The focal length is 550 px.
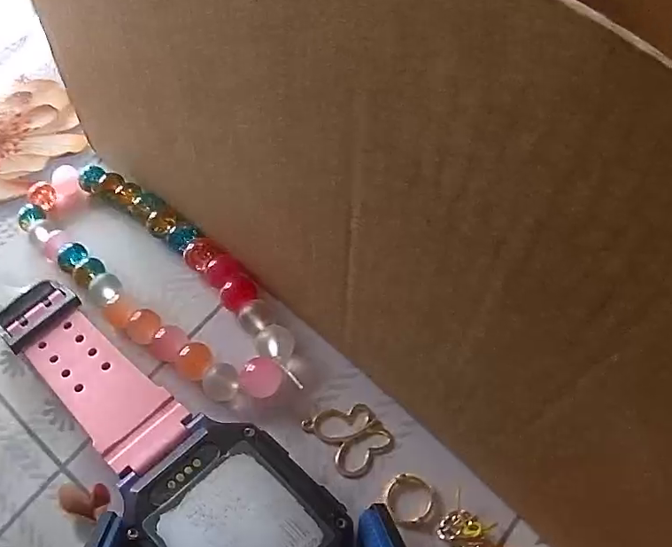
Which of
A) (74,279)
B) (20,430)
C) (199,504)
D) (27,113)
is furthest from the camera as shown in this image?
(27,113)

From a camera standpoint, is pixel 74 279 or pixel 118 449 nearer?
pixel 118 449

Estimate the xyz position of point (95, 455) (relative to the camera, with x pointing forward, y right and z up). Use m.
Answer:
(0.132, -0.066, -0.048)

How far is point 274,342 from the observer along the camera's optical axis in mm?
152

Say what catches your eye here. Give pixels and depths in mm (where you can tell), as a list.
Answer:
- gold butterfly charm [352,439]: 140 mm
- box [512,248]
- necklace [158,275]

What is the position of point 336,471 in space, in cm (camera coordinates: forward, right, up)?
(13.5, 0.1, -5.1)

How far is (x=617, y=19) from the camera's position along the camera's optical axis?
21.4 centimetres

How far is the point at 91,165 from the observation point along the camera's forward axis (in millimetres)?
193

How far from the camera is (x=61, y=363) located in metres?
0.14

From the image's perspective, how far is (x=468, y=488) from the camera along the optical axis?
134mm

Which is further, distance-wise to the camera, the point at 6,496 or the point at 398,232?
the point at 6,496

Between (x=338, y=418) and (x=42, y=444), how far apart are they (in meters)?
0.09

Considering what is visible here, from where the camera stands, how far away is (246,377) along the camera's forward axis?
14.8 centimetres

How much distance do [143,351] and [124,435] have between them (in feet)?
0.11

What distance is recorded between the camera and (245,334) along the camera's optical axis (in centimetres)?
15.6

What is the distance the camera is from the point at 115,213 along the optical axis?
0.18 meters

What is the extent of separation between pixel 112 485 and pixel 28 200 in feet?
0.39
